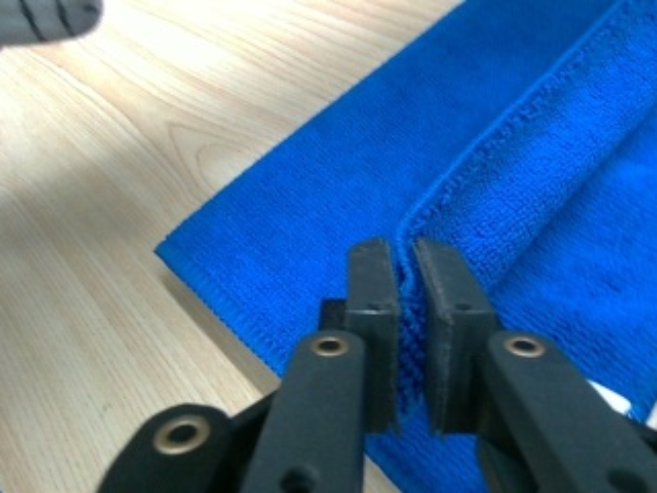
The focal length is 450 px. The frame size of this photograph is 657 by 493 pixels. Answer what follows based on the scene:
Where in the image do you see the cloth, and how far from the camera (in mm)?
(563,134), 151 mm

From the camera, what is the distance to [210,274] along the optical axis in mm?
159

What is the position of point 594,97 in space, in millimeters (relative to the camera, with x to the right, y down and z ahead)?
(99, -55, 158)

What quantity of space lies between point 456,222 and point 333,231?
5.1cm

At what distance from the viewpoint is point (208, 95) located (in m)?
0.238

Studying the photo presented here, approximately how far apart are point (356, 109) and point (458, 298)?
0.449 ft

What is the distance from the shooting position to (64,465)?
0.147 metres

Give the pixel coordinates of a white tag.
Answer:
(608,395)

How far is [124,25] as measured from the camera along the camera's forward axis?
30.3 centimetres

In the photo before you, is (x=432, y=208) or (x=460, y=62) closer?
(x=432, y=208)

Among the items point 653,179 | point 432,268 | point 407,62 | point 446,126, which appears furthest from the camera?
point 407,62

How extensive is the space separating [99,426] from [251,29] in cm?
22.1

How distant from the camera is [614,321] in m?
0.114

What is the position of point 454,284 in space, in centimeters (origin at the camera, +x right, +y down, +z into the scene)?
(2.4, 0.7, 8.2)

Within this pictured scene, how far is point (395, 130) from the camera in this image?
0.185m

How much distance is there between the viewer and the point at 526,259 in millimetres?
137

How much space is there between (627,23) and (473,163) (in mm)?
99

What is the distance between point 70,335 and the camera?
17.4 cm

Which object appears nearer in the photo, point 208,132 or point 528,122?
point 528,122
